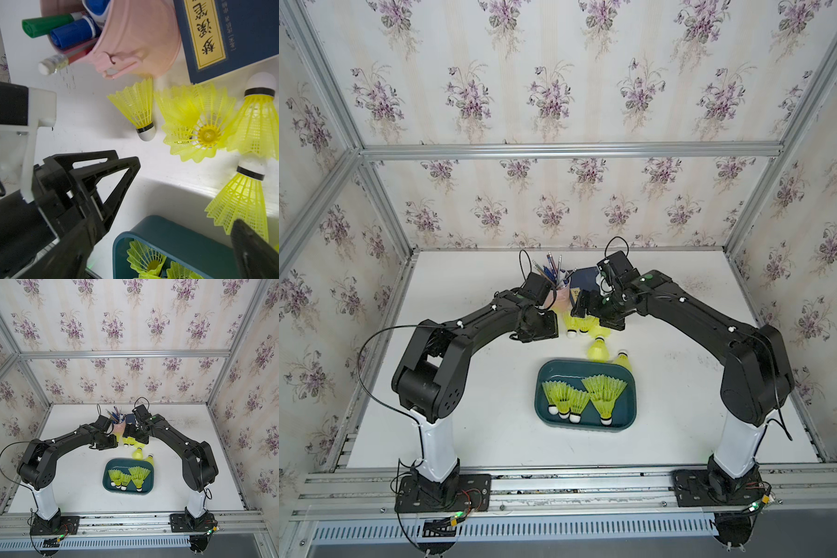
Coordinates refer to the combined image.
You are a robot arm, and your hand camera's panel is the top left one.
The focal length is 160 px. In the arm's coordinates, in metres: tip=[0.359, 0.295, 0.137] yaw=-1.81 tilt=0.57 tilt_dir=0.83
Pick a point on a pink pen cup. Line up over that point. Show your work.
Pink pen cup: pixel (139, 36)
Going straight down, the gripper lands at: (207, 162)
Gap right in the picture: about -0.051 m
Gap up in the picture: about 0.124 m
Picture right, in the arm's axes = (cos(yaw), sin(yaw)) = (cos(-1.81), sin(-1.81)) = (-0.237, -0.972)
Picture up, in the arm's axes = (-sin(yaw), cos(yaw)) = (0.972, -0.237)
Move = gap right * picture right + gap up * picture up = -0.051 * (-0.237, -0.972) + 0.124 * (0.972, -0.237) = (0.133, 0.020) m
New position = tip + move = (0.359, 0.295) + (0.133, 0.020) = (0.492, 0.315) m
Distance to move = sqrt(0.133^2 + 0.020^2) = 0.134 m
Lined up to begin with (within 0.02 m)? 0.134 >= 0.02, so no
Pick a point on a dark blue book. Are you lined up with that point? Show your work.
Dark blue book: pixel (248, 31)
Going straight down, the gripper lands at: (207, 162)
Gap right in the picture: about 0.032 m
Gap up in the picture: about 0.135 m
Picture right, in the arm's axes = (cos(yaw), sin(yaw)) = (cos(-1.81), sin(-1.81)) = (-0.237, -0.972)
Picture up, in the arm's axes = (-sin(yaw), cos(yaw)) = (0.972, -0.237)
Move = gap right * picture right + gap up * picture up = 0.032 * (-0.237, -0.972) + 0.135 * (0.972, -0.237) = (0.124, -0.063) m
New position = tip + move = (0.359, 0.295) + (0.124, -0.063) = (0.483, 0.232) m
Distance to move = sqrt(0.124^2 + (-0.063)^2) = 0.139 m
Lined up (within 0.02 m)? 0.139 >= 0.02, so no
